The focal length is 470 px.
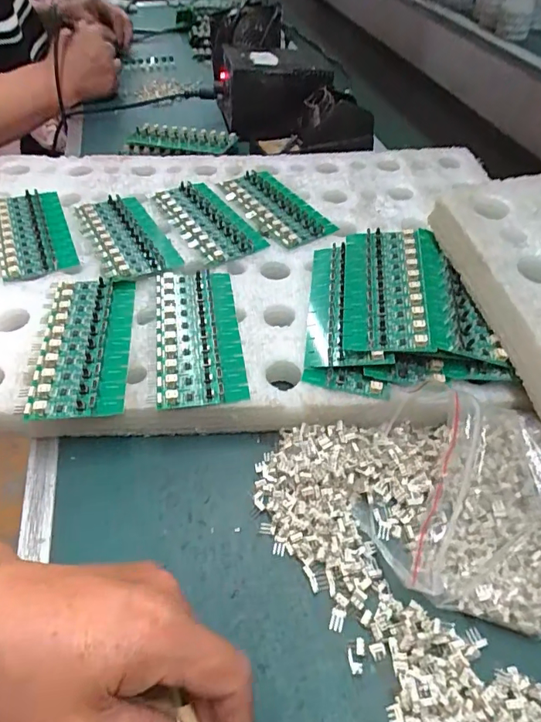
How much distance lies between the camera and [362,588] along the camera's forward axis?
269 mm

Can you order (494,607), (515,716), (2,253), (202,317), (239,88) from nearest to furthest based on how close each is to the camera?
1. (515,716)
2. (494,607)
3. (202,317)
4. (2,253)
5. (239,88)

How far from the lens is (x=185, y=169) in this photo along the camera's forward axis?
0.549m

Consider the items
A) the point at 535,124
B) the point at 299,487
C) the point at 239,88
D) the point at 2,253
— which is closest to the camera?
the point at 299,487

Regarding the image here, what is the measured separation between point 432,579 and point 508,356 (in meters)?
0.154

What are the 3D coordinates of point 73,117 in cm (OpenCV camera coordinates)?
(-31.5, -39.1, 75.5)

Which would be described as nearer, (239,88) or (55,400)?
(55,400)

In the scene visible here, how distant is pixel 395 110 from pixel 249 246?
0.777m

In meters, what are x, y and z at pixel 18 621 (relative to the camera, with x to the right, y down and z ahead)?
(-0.096, 0.099, 0.179)

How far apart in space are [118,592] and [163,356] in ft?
0.575

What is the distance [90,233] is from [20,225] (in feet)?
0.244

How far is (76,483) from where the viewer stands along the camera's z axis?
0.312 metres

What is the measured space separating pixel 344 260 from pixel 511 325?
0.478ft

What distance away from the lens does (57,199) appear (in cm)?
48.6

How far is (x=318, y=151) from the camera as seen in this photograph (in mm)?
588

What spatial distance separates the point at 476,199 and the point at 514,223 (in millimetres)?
36

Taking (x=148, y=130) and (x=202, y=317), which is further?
(x=148, y=130)

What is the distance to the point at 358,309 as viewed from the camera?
0.350m

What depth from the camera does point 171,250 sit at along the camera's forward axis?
420mm

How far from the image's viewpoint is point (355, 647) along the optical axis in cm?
25.1

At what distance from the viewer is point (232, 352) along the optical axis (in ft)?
1.145

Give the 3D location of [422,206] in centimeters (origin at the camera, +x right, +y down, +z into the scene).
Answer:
(15.7, -16.1, 48.8)

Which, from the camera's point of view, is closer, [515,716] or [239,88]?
[515,716]
